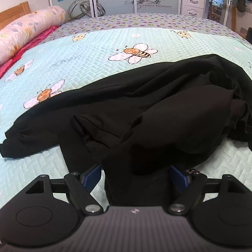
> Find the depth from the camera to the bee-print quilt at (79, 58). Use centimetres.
It's about 48.8cm away.
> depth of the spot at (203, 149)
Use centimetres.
Depth: 15.6cm.
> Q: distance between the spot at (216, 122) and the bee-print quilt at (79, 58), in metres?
Roughly 0.511m in a straight line.
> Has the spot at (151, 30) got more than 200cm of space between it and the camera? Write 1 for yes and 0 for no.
0
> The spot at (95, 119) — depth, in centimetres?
The camera is 26.4cm from the spot at (95, 119).
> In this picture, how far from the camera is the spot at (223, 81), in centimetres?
25.6cm or so.
